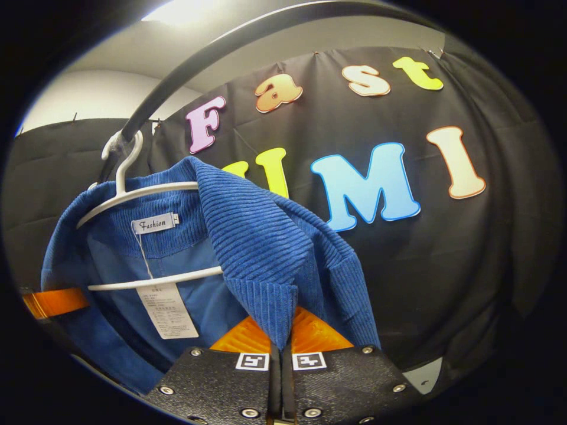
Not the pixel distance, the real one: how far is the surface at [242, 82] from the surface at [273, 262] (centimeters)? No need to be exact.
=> Approx. 102 cm
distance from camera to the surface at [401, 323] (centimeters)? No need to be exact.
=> Approx. 48 cm
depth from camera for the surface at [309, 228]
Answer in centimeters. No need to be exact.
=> Approx. 15 cm
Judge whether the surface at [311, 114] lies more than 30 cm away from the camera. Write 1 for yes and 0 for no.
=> 1
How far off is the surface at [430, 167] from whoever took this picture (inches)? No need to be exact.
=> Approx. 19 in
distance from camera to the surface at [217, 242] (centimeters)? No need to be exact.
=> Approx. 11 cm
